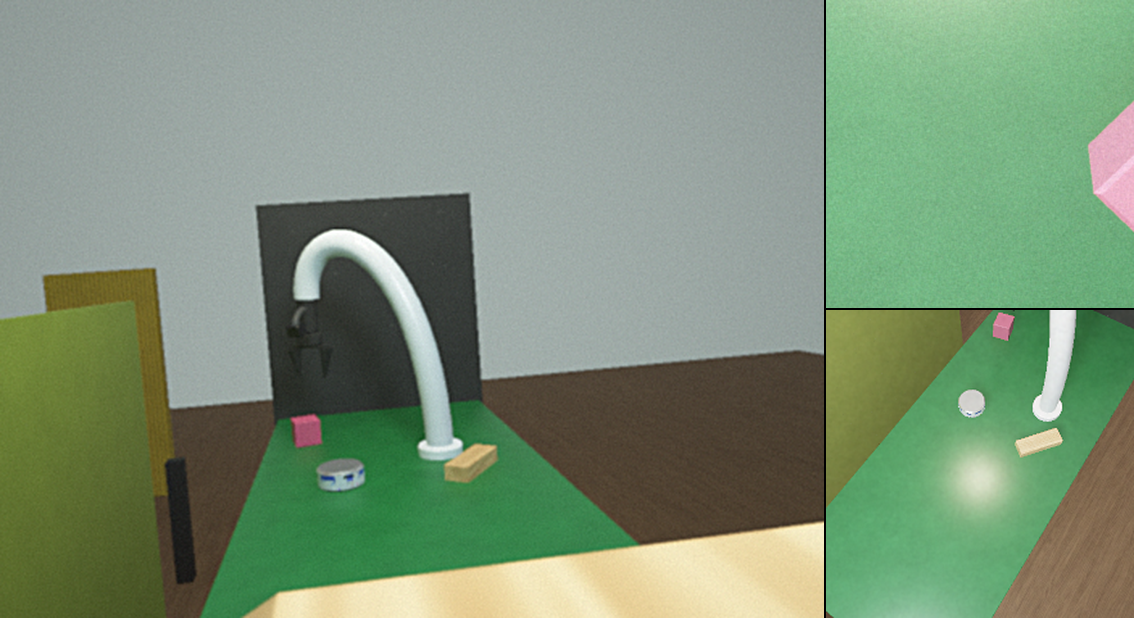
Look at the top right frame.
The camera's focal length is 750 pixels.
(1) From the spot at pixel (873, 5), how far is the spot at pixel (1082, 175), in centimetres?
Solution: 9.2 centimetres
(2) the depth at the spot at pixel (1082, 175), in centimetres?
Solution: 26.3 centimetres
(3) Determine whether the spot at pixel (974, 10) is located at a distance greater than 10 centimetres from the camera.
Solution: Yes
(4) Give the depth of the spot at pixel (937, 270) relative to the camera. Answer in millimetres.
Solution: 278 millimetres
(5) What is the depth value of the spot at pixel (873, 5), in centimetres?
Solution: 25.5 centimetres
